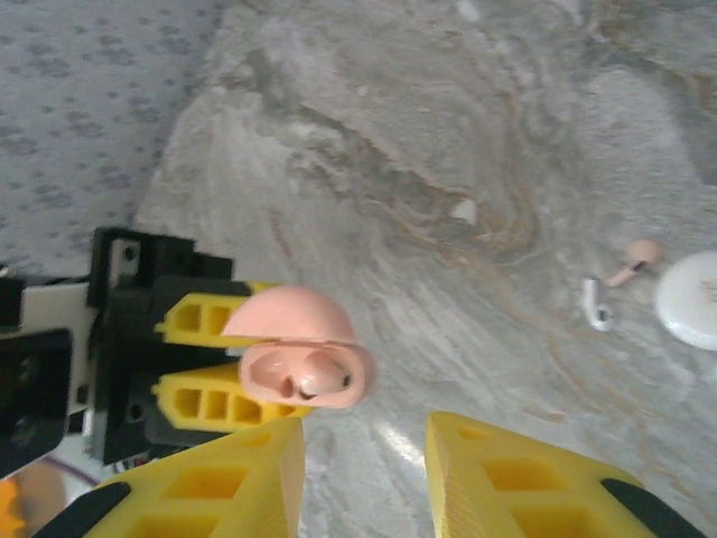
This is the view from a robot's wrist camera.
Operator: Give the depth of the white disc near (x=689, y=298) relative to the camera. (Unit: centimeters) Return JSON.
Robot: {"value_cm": 21.3}
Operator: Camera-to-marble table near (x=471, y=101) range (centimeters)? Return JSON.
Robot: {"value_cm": 34.3}
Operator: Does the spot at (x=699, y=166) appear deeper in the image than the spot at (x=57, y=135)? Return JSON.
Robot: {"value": false}
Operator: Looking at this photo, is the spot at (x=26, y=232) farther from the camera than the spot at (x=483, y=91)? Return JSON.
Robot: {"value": true}
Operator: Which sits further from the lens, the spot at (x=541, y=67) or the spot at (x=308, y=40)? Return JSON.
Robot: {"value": "spot at (x=308, y=40)"}
